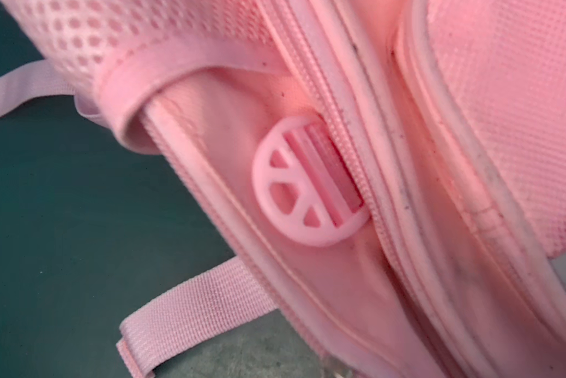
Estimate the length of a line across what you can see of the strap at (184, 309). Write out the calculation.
Real size ≈ 3.0 cm
Edge pixels: (172, 288), (203, 340)
Size in pixels = √((203 − 172)² + (340 − 288)²) = 61 px
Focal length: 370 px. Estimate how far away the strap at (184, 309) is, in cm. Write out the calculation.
Distance = focal length × real size ÷ size in pixels = 370 × 3.0 ÷ 61 = 18.2 cm
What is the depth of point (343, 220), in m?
0.094
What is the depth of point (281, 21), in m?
0.084
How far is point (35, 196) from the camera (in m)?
0.212
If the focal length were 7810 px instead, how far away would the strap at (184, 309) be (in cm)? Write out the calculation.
Distance = focal length × real size ÷ size in pixels = 7810 × 3.0 ÷ 61 = 384.1 cm
